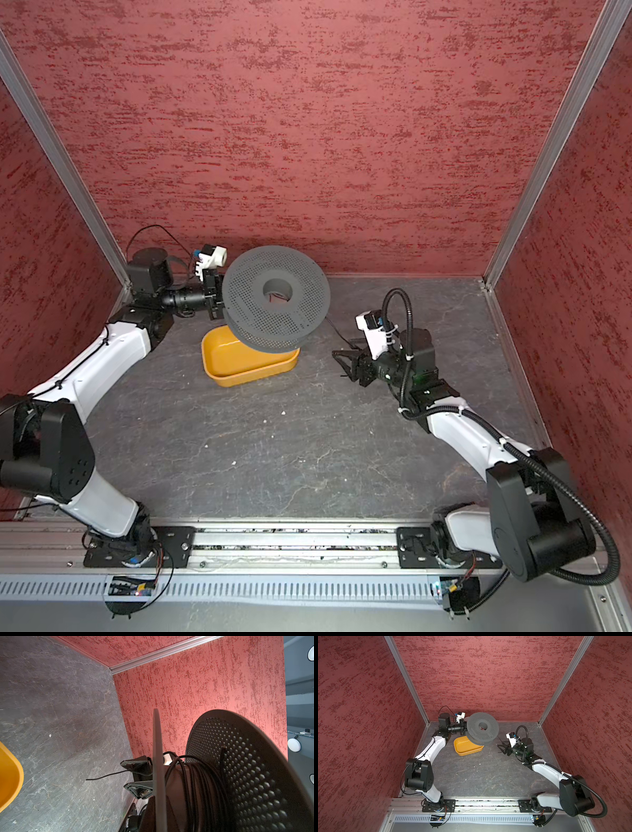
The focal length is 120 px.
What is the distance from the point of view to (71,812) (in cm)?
34.1

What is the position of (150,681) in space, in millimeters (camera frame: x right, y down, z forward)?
(-40, -305, 749)

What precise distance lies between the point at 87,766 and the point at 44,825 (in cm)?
17.4

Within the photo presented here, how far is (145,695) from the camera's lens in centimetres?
77.0

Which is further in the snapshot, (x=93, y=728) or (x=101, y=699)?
(x=101, y=699)

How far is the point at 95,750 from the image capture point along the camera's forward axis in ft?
1.552

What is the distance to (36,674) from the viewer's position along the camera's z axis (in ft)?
1.044

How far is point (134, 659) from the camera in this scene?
0.711 metres

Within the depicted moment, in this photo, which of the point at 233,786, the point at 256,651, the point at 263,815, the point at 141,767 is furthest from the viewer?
the point at 256,651

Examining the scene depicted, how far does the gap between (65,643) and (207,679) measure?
26.57 inches

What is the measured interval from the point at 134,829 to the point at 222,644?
3.244 feet

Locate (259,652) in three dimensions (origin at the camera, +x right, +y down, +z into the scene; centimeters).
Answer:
(55.0, -40.4, 62.9)

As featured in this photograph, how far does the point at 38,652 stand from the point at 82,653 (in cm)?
19.8

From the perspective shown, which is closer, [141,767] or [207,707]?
[141,767]

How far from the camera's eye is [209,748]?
137 millimetres

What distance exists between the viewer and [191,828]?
3.76 inches

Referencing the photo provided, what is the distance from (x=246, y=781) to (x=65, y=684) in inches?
20.43

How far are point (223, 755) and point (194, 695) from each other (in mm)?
676

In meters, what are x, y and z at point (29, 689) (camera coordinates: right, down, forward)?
(-0.317, -0.104, 0.298)

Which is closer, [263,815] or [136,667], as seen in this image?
[263,815]

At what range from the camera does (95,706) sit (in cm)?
52.3

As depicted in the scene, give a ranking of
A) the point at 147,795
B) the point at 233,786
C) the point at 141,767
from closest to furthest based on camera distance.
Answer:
the point at 233,786
the point at 147,795
the point at 141,767

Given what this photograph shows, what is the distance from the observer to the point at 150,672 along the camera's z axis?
73.8 cm
